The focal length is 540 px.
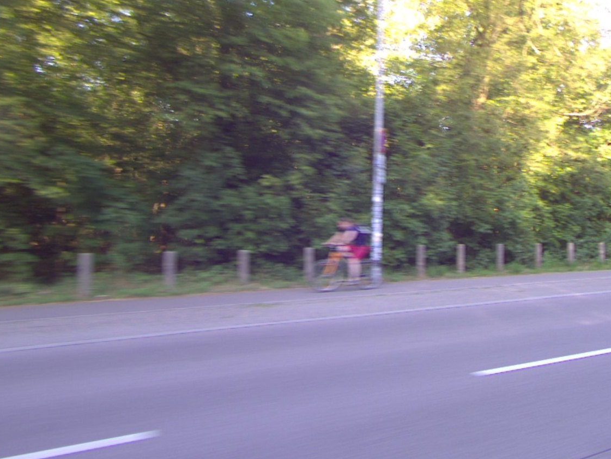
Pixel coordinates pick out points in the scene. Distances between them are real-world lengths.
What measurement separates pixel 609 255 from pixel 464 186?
7.24 metres

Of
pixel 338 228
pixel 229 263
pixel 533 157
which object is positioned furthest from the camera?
pixel 533 157

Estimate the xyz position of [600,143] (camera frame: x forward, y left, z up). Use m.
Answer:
(18.01, -10.28, 2.87)

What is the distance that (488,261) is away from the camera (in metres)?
15.4

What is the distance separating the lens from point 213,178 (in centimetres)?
1278

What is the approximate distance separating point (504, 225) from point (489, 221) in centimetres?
58

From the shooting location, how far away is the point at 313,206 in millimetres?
13905

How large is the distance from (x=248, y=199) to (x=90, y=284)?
3.82 m

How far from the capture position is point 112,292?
10641 mm

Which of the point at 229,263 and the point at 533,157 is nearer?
the point at 229,263

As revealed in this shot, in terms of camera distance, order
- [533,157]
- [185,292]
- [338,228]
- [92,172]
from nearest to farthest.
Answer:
[185,292] < [92,172] < [338,228] < [533,157]

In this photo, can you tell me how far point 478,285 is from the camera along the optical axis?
1112 centimetres

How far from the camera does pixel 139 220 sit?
1342cm

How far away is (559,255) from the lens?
59.1 ft

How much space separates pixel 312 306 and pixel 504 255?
11.0 meters

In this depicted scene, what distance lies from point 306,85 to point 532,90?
25.5 ft

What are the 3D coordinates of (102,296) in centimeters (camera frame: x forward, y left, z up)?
(1028, 376, -119)

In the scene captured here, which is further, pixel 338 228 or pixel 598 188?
pixel 598 188

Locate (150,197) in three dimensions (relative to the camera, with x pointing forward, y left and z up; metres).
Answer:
(14.99, 4.22, 0.85)

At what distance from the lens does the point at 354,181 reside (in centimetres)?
1471

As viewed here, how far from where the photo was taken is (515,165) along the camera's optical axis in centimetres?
1801

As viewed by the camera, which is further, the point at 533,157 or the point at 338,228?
the point at 533,157

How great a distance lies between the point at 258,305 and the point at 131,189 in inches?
282
